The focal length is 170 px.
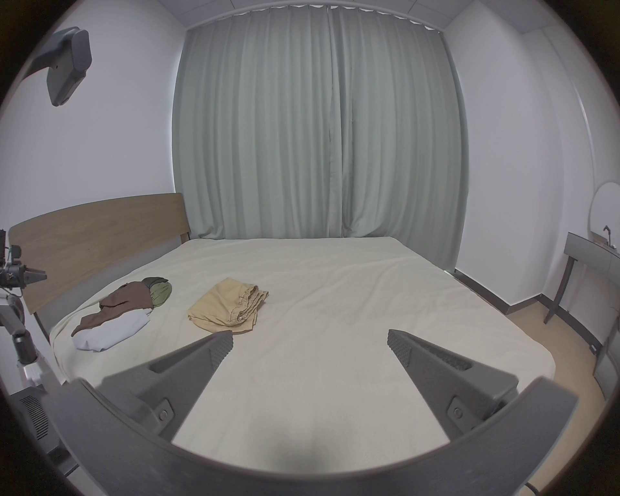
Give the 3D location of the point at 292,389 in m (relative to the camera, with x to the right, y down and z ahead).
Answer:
(-0.035, 0.300, 0.292)

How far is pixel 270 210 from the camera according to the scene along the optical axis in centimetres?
141.6

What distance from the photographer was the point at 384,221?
1.406m

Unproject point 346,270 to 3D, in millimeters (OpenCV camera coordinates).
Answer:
(191, 111, 838)

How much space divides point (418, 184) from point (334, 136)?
33.10 inches

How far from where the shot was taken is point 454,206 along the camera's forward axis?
1.268 m

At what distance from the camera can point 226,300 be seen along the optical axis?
53.2 cm

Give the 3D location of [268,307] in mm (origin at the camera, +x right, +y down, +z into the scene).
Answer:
(-142, 206, 565)

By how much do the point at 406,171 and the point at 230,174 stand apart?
1.534 meters

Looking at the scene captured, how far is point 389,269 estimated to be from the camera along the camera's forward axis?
32.76 inches

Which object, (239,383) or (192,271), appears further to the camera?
(192,271)

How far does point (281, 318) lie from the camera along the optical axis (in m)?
0.508

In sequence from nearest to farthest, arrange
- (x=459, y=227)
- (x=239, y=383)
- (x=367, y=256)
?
(x=239, y=383) → (x=367, y=256) → (x=459, y=227)

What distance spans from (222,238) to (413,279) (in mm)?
1574

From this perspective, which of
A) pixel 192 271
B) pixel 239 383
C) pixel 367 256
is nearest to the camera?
pixel 239 383

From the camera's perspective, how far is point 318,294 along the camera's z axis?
2.082ft

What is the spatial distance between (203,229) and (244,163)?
72.2cm

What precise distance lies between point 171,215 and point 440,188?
2.436m

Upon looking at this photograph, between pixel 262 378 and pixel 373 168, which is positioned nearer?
pixel 262 378

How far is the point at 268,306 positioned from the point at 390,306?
0.431 m

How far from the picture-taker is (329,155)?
126.1 centimetres

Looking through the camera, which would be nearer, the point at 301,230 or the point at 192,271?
the point at 192,271

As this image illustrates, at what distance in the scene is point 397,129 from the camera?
1.134 meters
